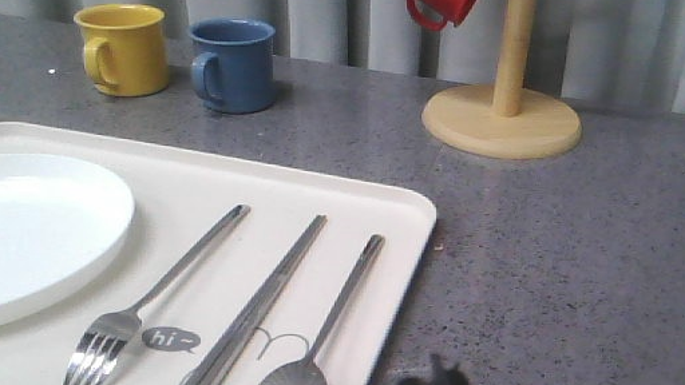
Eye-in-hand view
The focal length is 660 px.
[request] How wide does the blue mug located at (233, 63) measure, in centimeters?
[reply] 6.9
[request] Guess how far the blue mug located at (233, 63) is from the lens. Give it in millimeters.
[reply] 576
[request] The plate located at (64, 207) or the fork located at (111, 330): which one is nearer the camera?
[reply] fork
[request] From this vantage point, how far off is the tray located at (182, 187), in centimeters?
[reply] 48.2
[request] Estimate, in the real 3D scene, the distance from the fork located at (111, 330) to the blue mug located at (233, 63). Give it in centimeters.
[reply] 31.3
